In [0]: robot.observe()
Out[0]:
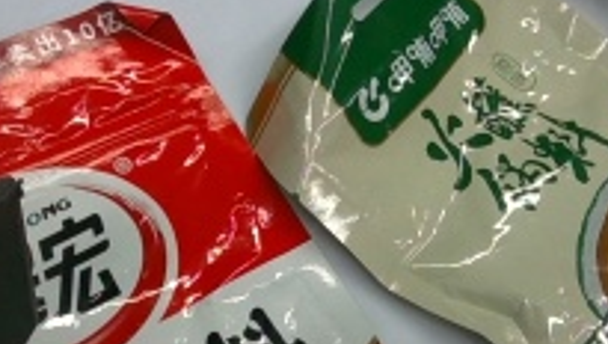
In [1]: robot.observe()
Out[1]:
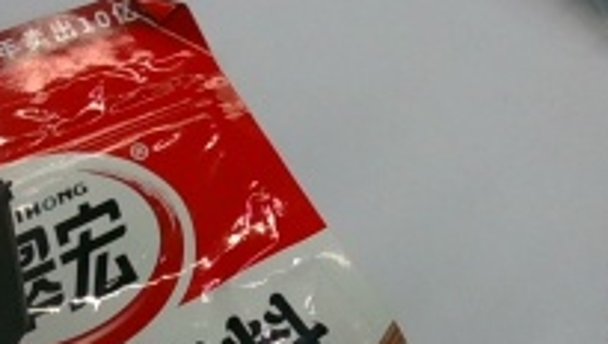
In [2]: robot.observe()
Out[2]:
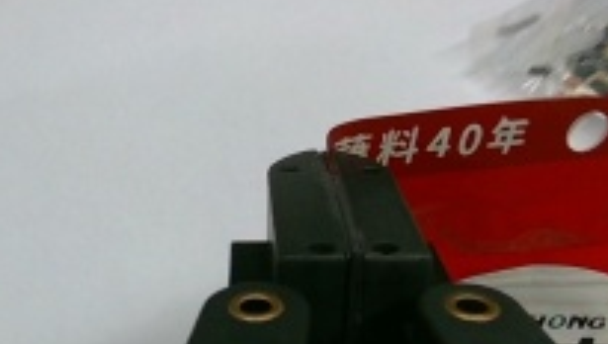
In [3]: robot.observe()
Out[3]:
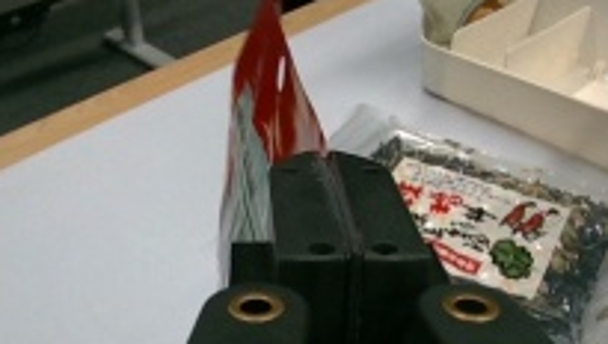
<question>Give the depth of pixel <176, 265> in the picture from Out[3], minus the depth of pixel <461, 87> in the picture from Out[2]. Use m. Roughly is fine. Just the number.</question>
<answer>0.06</answer>
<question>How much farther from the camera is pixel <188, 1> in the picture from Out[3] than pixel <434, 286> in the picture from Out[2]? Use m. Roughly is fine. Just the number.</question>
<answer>2.41</answer>
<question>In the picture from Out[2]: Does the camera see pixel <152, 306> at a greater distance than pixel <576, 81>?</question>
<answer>no</answer>
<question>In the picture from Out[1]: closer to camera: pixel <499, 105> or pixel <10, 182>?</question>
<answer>pixel <10, 182></answer>
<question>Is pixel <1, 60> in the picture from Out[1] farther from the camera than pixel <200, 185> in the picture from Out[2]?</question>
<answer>no</answer>
